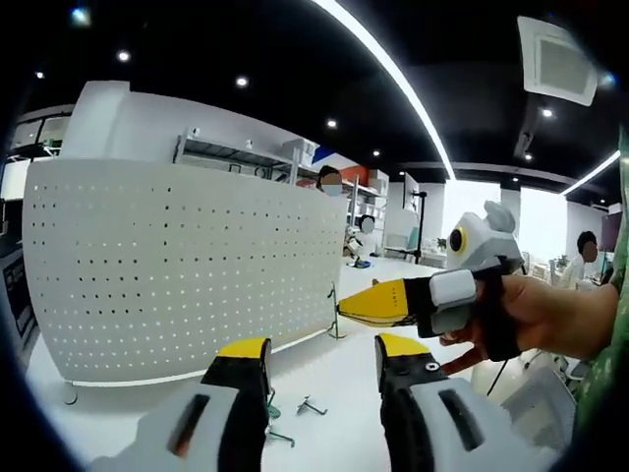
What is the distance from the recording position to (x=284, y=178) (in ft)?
10.552

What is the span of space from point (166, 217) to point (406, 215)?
5831 mm

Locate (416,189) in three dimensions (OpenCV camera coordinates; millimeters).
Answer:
(1088, -582, 2110)

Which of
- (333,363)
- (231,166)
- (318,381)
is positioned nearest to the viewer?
(318,381)

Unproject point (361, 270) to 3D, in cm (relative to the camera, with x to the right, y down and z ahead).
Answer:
(28.3, 20.2, 138.2)

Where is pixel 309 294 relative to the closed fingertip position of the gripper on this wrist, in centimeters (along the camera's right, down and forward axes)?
(-2.2, 7.7, 36.0)

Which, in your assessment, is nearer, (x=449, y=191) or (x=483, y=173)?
(x=483, y=173)

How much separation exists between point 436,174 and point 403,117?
2830 millimetres

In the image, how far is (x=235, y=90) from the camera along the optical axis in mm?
2275

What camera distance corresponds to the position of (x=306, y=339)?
0.500 meters

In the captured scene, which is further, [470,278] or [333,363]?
[333,363]

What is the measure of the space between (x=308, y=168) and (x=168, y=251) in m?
2.875

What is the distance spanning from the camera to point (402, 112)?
106.12 inches

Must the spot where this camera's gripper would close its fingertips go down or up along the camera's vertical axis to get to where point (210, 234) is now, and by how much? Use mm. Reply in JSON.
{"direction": "up", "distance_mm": 61}

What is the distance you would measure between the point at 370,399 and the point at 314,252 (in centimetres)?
34.0

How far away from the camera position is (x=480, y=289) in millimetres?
114

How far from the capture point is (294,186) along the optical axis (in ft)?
1.327

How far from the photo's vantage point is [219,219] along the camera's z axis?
0.304m

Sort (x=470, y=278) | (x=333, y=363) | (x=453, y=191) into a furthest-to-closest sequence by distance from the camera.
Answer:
(x=453, y=191) → (x=333, y=363) → (x=470, y=278)

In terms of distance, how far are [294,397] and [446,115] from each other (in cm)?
373.5

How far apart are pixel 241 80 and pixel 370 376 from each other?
2.726 metres

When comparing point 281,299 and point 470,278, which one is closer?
point 470,278

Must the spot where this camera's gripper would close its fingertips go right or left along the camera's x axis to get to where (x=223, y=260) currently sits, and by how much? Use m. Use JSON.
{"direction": "left", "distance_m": 0.156}

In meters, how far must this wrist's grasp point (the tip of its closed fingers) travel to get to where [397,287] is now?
0.058

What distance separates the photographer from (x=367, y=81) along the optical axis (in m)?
2.075

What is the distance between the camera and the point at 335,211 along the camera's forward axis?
511 millimetres

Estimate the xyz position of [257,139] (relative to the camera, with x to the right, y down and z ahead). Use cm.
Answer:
(-95.5, -156.0, 281.3)
